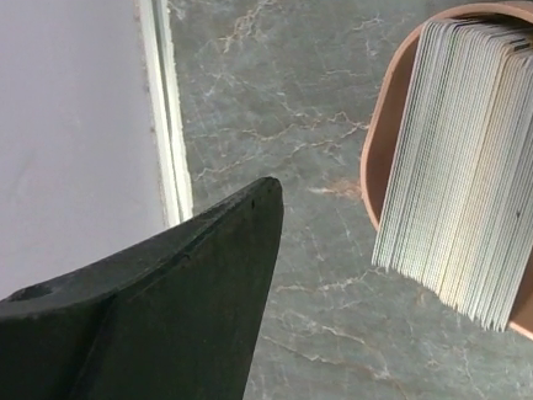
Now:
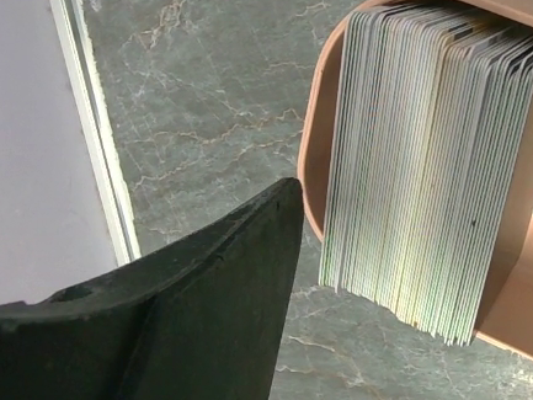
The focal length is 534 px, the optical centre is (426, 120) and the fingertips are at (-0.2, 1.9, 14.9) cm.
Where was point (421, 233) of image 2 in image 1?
[469, 221]
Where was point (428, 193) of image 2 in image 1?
[479, 187]
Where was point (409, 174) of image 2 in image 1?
[463, 168]
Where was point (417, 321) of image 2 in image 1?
[458, 305]
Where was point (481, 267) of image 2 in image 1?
[522, 256]
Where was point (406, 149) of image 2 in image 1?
[463, 145]
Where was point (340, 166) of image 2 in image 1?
[402, 159]
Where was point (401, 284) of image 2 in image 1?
[447, 269]
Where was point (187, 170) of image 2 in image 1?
[245, 164]
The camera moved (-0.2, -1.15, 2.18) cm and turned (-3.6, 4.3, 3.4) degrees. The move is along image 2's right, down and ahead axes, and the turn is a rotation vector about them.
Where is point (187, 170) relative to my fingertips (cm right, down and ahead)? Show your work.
Same point in image 1: (245, 164)
Lens distortion: small
Corrected for the turn = (245, 164) rotated by (3.6, -4.3, -3.4) degrees = (202, 143)
Shift in y = 143 − 170 = -27 px
Pixels from centre = 143 − 120 = 23 px
Depth = (focal length × move down − pixels from centre × move ahead) ÷ shift = (534 × (-1.15) − 23 × 2.18) ÷ (-27) = (-614.1 − 50.14) ÷ (-27) = -664.24 ÷ (-27) = 24.6 cm
Right of the camera = (x − centre x) × depth ÷ focal length = (187 − 426) × 24.6 ÷ 534 = -11.0 cm
Down from the camera = (y − centre y) × depth ÷ focal length = (170 − 120) × 24.6 ÷ 534 = 2.3 cm
From the fingertips = (right, down, depth) − fingertips = (-11.0, 2.3, 24.6) − (-0.2, 1.9, 14.9) = (-10.8, 0.4, 9.7) cm
Between the fingers? no
